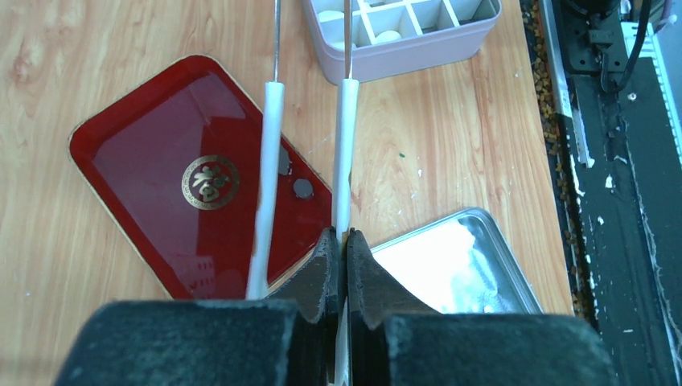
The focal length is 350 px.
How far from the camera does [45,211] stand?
0.328m

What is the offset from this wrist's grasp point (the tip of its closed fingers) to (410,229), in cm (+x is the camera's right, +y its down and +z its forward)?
(6.3, 1.5, 18.9)

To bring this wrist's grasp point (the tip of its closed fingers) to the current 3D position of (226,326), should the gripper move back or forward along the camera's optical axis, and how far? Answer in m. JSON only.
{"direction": "back", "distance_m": 0.116}

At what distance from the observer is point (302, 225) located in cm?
33.2

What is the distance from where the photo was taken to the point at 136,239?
12.33 inches

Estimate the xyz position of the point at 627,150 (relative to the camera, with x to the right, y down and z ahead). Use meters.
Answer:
(0.300, -0.049, 0.367)

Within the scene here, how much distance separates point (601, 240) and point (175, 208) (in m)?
0.419

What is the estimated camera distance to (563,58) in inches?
15.65

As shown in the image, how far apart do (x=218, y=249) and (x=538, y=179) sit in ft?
1.070

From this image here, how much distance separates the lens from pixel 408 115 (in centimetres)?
36.9

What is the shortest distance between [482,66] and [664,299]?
0.292 meters

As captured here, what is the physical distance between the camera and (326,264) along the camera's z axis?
0.103 meters

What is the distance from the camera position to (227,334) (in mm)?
33

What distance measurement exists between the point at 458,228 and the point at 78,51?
17.44 inches

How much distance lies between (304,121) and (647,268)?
0.370 m

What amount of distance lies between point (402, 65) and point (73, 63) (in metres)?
0.352

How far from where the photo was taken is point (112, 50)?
1.230 feet

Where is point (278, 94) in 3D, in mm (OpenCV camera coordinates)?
(-24, -35, 119)

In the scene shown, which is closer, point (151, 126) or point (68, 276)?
point (68, 276)

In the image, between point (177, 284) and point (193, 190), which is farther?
point (193, 190)

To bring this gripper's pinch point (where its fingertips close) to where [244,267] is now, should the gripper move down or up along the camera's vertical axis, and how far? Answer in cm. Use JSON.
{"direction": "down", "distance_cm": 4.8}

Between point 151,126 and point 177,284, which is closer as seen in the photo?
point 177,284

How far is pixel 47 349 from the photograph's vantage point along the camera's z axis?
29.8 centimetres

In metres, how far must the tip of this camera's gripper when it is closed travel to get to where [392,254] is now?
0.189

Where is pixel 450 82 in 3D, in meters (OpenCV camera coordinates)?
(0.114, -0.126, 0.382)
